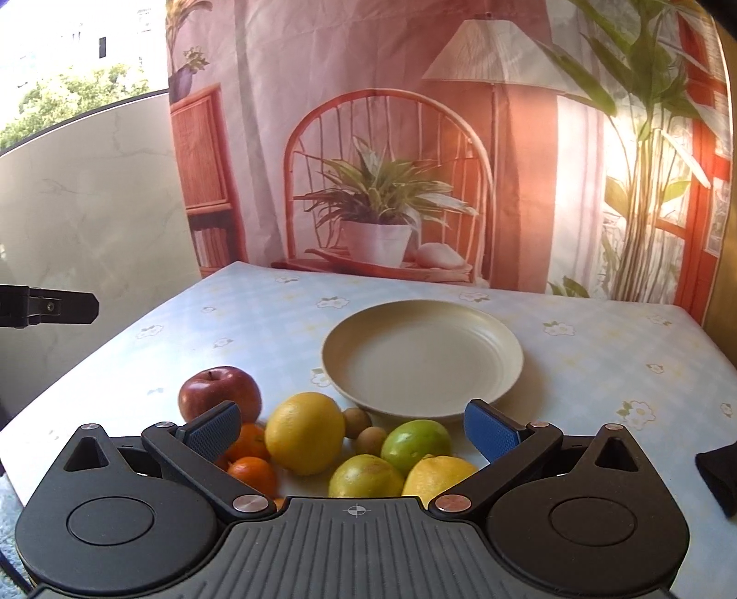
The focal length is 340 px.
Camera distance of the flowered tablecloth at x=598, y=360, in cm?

Approx. 30.9 cm.

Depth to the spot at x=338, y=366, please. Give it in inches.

Approx. 13.1 in.

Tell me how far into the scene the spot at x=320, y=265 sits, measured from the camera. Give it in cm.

Approx. 72.4 cm.

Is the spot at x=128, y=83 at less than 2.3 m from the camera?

No.

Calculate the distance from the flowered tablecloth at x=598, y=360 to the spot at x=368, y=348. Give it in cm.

Approx. 26.2 cm.

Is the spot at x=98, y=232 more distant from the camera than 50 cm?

Yes.

